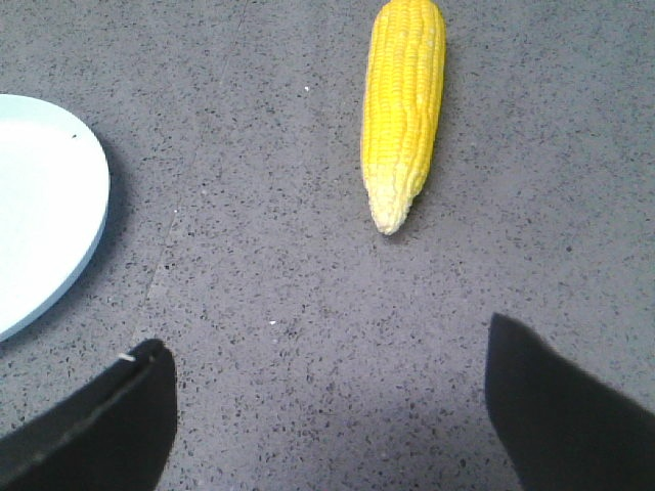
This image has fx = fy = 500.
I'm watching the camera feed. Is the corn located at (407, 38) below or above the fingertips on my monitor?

above

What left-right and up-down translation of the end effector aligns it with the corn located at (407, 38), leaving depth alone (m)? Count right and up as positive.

(0.049, 0.074)

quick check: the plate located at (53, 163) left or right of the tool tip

left

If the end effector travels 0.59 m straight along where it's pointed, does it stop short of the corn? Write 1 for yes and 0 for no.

0

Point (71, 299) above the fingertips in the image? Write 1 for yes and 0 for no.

1

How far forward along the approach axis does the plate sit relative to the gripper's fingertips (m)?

0.222

